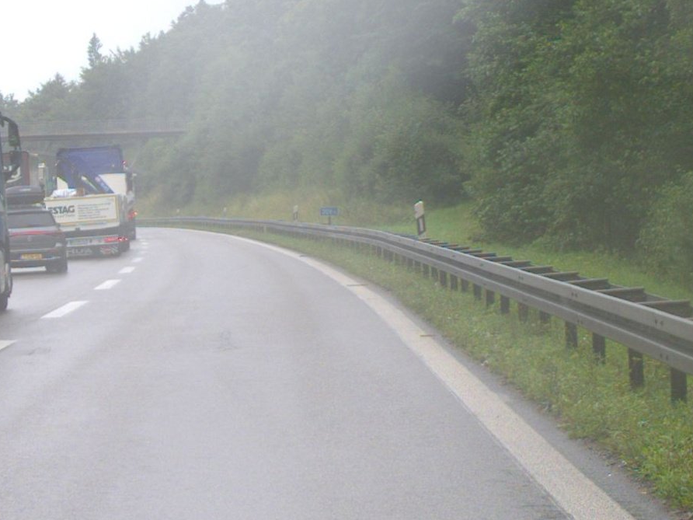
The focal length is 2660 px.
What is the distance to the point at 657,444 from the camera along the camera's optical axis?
14230 mm

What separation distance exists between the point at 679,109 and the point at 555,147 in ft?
27.5

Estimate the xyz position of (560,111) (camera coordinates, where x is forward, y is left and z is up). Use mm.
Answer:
(65625, -5238, 3619)

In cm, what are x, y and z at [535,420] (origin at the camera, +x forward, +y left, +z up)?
(1766, -124, -105)

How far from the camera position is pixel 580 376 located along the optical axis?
19.7 m

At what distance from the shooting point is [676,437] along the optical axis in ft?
48.3

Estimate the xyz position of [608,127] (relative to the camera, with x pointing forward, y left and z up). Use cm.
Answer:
(5874, -573, 289)

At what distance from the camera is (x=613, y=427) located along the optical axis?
52.6 ft

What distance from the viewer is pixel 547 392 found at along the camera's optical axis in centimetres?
1943

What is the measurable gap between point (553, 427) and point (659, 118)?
43405mm

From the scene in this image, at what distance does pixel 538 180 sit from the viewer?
71.9 metres

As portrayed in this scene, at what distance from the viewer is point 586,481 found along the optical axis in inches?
556

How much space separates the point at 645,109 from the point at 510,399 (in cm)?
4011

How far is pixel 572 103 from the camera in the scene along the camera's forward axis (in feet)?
208

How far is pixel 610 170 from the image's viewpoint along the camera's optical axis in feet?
198
